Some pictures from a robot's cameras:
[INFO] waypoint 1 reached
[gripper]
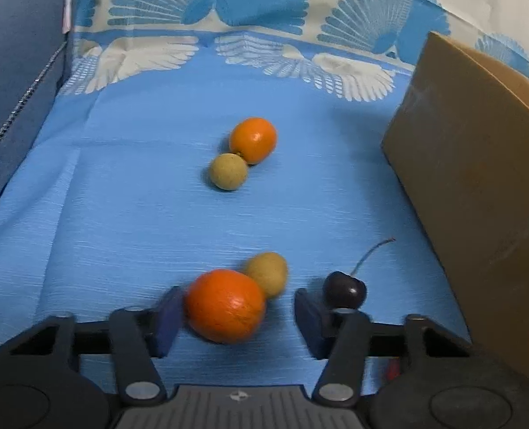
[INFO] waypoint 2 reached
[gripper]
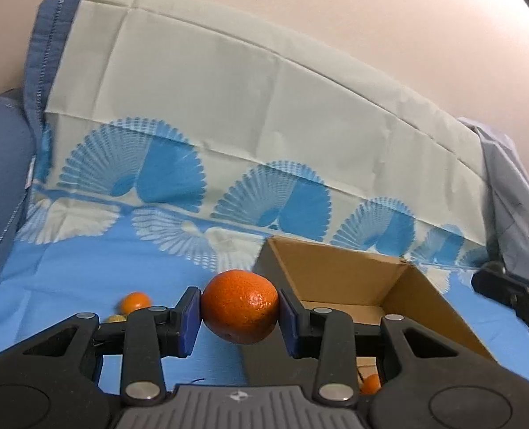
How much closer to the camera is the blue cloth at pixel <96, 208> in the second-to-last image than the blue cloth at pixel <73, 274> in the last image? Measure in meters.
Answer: 0.190 m.
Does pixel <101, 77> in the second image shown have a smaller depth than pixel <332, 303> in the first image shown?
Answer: No.
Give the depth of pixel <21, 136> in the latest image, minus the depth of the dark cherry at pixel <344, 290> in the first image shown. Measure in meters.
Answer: 0.227 m.
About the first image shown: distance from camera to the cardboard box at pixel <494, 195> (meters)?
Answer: 0.185 m.
